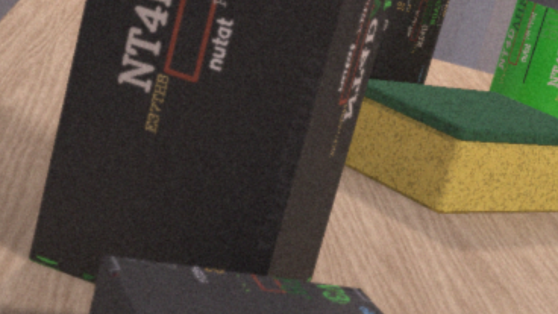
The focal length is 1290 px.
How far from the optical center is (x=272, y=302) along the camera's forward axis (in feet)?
1.018

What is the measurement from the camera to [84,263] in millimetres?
369

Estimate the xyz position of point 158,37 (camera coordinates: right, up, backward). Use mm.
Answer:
(-32, 32, -352)

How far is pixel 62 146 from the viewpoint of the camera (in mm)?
365

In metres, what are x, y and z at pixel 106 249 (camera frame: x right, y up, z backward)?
(-0.049, -0.026, -0.367)

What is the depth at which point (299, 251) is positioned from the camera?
38.6cm

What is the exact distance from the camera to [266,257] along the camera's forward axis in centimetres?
35.3

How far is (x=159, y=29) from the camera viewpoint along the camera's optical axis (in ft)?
1.153

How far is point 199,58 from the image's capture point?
0.350 m

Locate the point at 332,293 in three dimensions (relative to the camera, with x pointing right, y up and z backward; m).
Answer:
(0.014, -0.035, -0.328)

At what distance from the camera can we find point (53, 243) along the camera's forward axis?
0.371 m

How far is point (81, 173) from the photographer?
14.37 inches
